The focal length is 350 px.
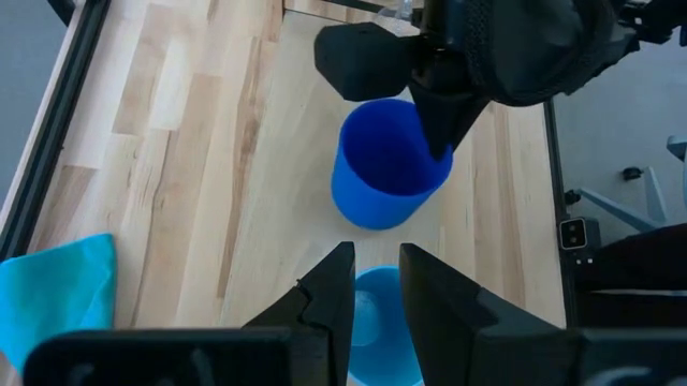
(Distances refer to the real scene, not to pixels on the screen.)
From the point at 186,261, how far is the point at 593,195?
162.1 cm

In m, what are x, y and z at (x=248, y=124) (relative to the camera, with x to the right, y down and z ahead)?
(-0.145, -0.107, 0.515)

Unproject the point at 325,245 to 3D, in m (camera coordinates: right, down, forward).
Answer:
(-0.020, 0.046, 0.335)

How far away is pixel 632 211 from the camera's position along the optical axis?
140.4 centimetres

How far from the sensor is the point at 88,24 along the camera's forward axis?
512mm

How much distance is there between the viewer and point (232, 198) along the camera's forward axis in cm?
47.8

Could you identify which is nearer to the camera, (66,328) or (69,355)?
(69,355)

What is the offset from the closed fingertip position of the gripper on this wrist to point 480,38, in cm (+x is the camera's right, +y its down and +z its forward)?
(6.3, -10.6, 7.9)

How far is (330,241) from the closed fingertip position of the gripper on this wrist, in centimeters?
23.0

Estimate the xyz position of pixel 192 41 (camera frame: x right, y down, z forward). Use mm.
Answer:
(-241, -244, 541)

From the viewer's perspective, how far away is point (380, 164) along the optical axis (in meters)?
0.318

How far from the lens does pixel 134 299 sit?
42.2cm

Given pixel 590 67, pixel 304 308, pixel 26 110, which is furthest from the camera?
pixel 26 110

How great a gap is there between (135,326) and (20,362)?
0.352ft

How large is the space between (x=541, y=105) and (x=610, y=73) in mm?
1595

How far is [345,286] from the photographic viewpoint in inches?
2.96

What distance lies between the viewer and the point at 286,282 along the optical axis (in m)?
0.319

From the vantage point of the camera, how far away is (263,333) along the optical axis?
36 mm

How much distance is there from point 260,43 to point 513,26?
1.561ft

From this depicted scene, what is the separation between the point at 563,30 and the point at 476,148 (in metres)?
0.425

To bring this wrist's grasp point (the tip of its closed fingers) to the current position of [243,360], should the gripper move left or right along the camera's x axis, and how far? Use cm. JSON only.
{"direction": "left", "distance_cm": 2.1}

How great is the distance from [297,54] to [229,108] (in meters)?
0.178

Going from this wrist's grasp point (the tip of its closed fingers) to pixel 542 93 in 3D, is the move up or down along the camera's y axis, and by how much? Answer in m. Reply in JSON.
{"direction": "up", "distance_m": 0.074}

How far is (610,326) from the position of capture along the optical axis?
3.220ft

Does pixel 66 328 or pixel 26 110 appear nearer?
pixel 66 328

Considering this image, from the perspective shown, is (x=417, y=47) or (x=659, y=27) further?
(x=659, y=27)

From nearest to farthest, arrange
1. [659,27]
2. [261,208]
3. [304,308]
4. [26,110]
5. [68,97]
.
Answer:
[304,308] → [261,208] → [68,97] → [659,27] → [26,110]
